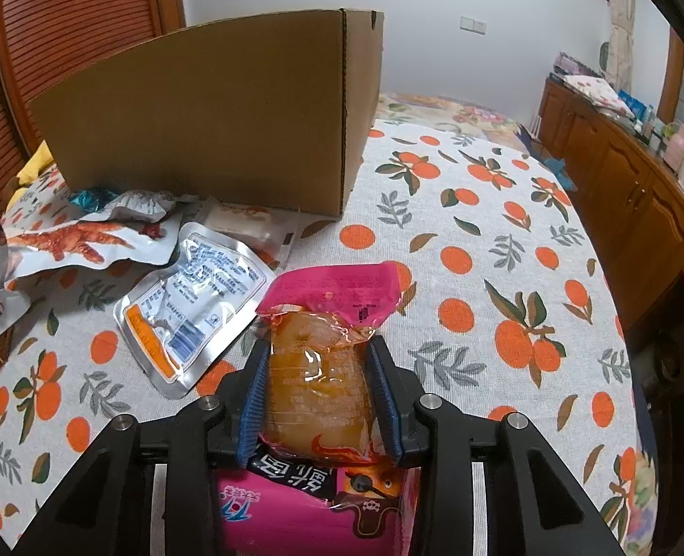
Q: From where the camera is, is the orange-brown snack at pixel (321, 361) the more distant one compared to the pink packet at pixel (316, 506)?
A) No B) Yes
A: B
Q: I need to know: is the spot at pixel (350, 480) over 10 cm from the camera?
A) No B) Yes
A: A
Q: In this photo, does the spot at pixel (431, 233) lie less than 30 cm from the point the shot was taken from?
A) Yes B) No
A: A
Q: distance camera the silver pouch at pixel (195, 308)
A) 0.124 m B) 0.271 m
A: A
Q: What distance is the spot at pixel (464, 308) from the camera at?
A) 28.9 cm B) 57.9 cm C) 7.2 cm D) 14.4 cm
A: D
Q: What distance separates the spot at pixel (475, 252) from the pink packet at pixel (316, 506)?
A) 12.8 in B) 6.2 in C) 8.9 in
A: B
